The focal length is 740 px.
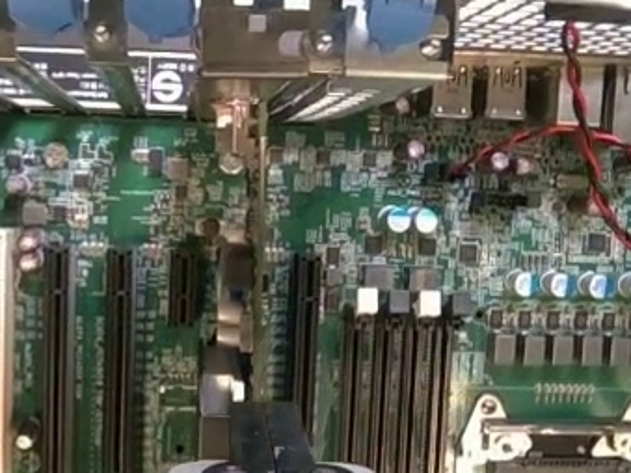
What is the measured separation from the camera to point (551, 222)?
267 mm

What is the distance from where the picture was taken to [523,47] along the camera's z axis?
21.4 centimetres

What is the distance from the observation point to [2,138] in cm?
23.0

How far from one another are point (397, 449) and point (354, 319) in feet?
0.161

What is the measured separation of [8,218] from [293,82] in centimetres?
13.1

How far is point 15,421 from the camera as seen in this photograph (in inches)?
9.25

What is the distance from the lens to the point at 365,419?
25.8cm

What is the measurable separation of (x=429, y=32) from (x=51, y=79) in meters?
0.083

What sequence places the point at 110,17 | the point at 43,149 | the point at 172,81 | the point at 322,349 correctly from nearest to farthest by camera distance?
1. the point at 110,17
2. the point at 172,81
3. the point at 43,149
4. the point at 322,349

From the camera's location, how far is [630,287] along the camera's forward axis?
0.875 ft

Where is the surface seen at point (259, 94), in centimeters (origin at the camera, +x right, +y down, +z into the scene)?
(-1.3, -3.2, 16.6)

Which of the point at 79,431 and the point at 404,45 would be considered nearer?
the point at 404,45

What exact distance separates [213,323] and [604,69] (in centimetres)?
14.6

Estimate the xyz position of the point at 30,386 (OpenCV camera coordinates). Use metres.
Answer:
(-0.095, 0.051, 0.235)

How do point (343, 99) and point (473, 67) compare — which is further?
point (473, 67)

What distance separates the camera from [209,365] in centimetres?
18.5

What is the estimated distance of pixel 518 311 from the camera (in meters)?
0.267

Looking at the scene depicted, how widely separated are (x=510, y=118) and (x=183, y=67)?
5.63 inches

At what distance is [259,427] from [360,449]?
0.125m

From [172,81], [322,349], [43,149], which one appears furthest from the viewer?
[322,349]

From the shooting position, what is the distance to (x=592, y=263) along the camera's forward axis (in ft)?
0.890

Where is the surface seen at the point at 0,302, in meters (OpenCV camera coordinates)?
(-0.099, 0.021, 0.221)
